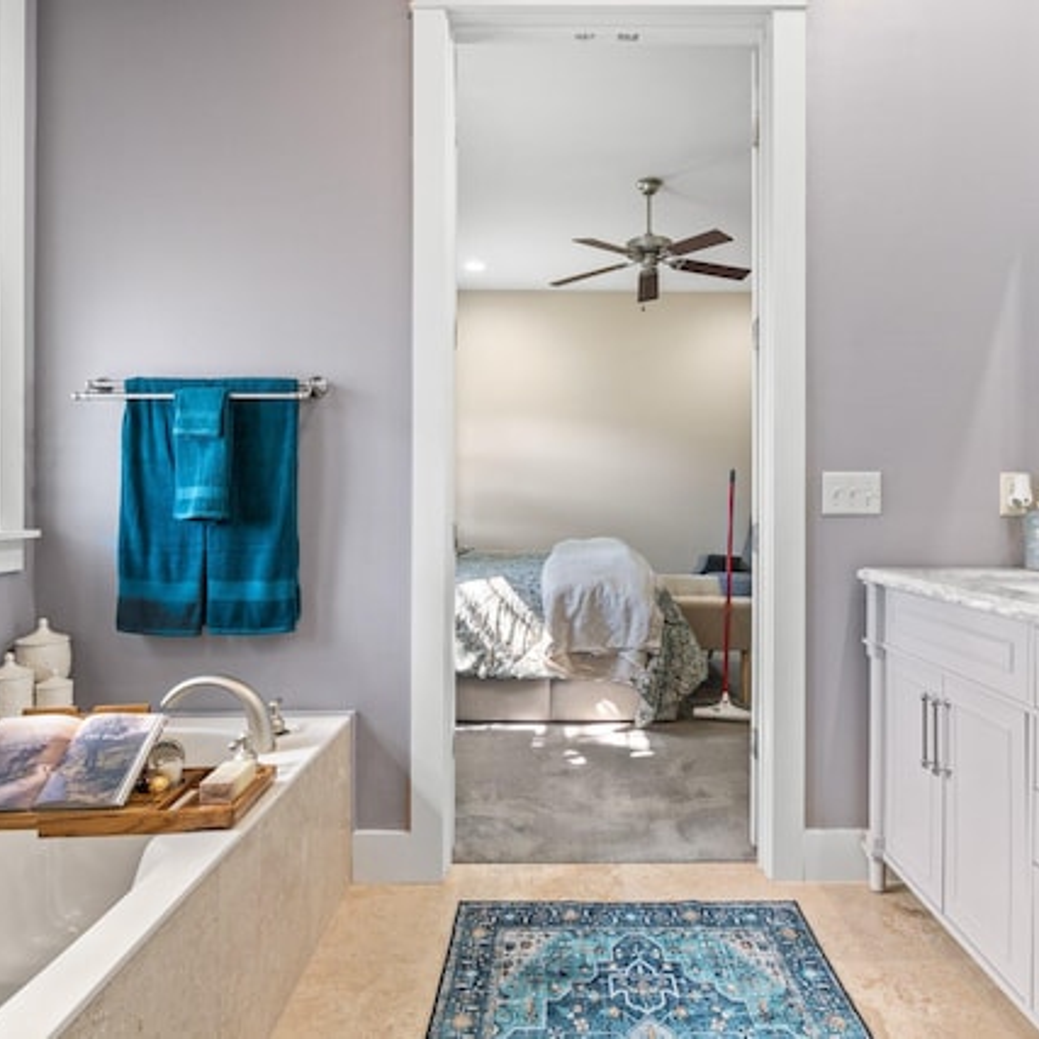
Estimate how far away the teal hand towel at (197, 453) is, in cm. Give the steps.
Endpoints: (200, 386), (202, 521)
True size ≈ 35.8 cm
Size in pixels = sqrt((202 - 200)^2 + (521 - 386)^2) = 135 px
Focal length ≈ 800 px
Depth = focal length * true size / size in pixels = 800 * 35.8 / 135 = 212.1 cm
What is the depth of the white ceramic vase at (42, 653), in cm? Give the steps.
Endpoints: (43, 617), (43, 681)
True size ≈ 16.8 cm
Size in pixels = 681 - 617 = 64 px
Depth = focal length * true size / size in pixels = 800 * 16.8 / 64 = 210.0 cm
